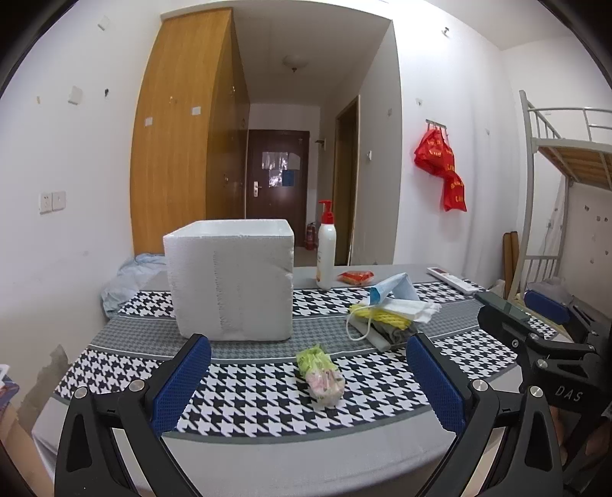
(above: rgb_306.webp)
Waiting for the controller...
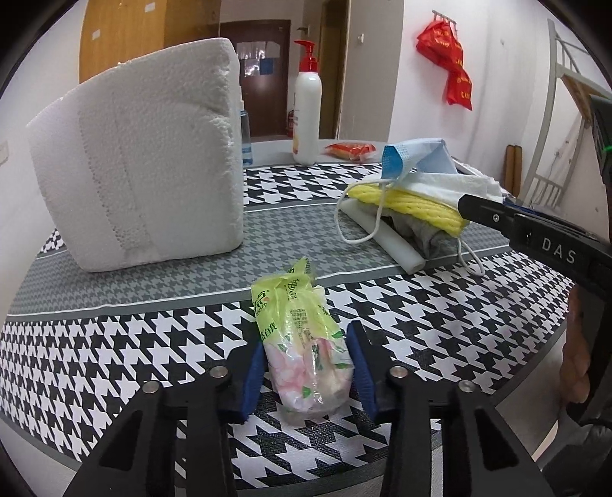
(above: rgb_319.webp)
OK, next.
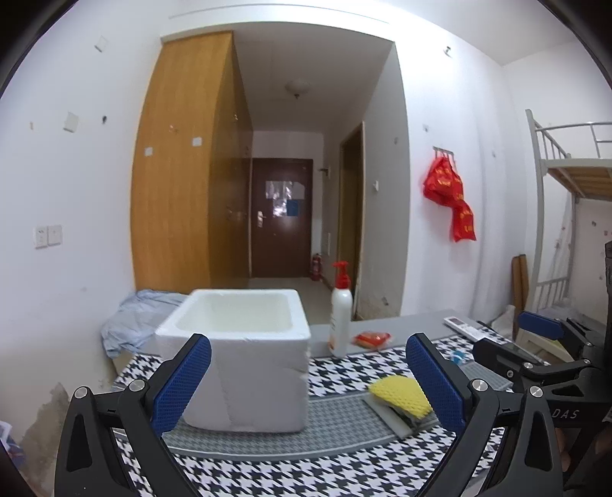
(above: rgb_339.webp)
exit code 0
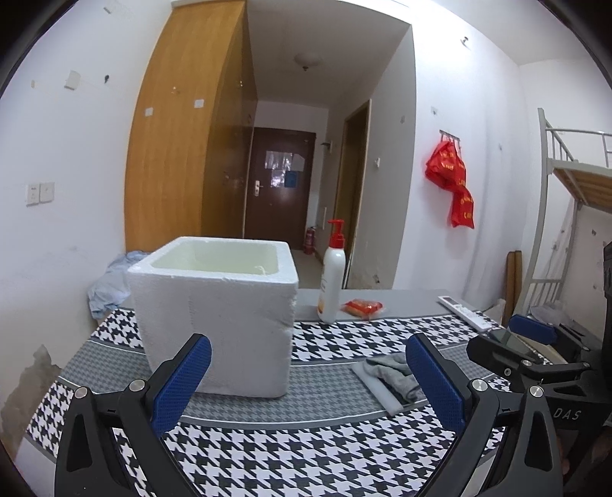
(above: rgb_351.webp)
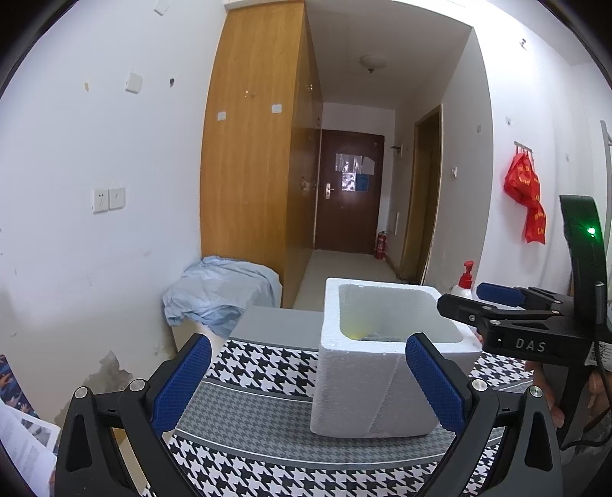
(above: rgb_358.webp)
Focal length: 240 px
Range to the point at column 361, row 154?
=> 3.47 m
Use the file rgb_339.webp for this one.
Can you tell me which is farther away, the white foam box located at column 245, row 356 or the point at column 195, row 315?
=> The point at column 195, row 315
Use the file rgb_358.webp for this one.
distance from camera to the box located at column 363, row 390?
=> 0.21 m
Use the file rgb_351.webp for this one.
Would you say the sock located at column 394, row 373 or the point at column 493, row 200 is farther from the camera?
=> The point at column 493, row 200
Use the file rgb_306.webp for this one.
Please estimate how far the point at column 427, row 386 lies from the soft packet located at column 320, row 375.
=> 0.18 m
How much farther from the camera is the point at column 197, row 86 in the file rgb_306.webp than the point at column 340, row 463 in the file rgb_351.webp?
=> 0.92 m
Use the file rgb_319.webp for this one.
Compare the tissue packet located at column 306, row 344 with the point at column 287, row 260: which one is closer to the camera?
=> The tissue packet located at column 306, row 344
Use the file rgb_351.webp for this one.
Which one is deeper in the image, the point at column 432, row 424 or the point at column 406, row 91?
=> The point at column 406, row 91
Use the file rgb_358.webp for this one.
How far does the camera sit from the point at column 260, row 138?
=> 1.24 m
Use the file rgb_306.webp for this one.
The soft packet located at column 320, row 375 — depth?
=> 0.24 m
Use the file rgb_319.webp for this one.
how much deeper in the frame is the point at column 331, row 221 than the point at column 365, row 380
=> 0.14 m
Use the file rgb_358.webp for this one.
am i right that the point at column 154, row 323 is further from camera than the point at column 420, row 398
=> Yes
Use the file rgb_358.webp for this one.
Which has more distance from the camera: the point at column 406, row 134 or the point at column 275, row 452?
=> The point at column 406, row 134
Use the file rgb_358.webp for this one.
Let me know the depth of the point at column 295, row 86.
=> 1.14 m
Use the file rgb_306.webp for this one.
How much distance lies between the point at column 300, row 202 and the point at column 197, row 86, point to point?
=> 2.92 m
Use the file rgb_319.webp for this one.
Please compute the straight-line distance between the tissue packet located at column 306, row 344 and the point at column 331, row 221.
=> 0.15 m
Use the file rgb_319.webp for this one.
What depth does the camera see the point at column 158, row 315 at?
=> 0.14 m
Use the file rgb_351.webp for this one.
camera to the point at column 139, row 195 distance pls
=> 1.18 m
